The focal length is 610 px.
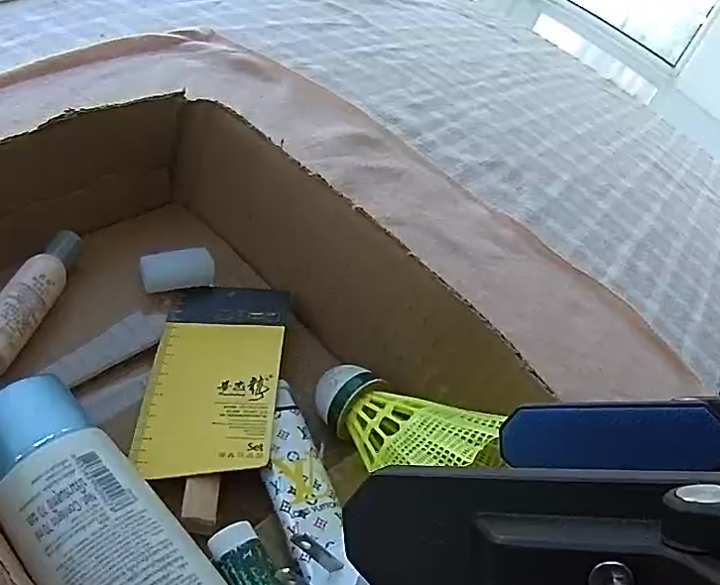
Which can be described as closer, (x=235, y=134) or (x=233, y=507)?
(x=233, y=507)

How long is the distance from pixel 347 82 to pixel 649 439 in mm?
446

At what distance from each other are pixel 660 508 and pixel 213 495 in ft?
0.52

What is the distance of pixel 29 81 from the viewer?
373mm

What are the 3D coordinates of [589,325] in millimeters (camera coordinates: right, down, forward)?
(143, 16, 365)

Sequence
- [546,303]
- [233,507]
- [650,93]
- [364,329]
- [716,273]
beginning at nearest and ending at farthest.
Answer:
[233,507], [364,329], [546,303], [716,273], [650,93]

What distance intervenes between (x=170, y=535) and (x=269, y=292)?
0.13m

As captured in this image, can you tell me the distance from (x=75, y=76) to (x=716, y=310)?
1.774 ft

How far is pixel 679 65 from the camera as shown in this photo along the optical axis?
126.5cm

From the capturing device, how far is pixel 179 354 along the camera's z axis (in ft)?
0.74

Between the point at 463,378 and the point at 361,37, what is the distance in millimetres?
502

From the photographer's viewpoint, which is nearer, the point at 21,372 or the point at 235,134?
the point at 21,372

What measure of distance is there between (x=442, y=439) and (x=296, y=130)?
0.920 ft

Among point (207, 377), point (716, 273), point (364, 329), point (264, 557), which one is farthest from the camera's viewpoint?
point (716, 273)

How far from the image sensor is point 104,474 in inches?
6.40

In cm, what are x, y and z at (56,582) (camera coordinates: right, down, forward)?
(-8.5, 7.6, 13.9)

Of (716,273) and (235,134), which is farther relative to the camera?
(716,273)

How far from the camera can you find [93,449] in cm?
16.9

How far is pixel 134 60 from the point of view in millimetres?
429

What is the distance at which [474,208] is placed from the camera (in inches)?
16.21

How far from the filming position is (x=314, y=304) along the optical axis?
0.880 ft

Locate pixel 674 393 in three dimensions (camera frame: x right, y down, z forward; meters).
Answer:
(0.201, 0.054, 0.350)

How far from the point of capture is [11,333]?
19.8 cm
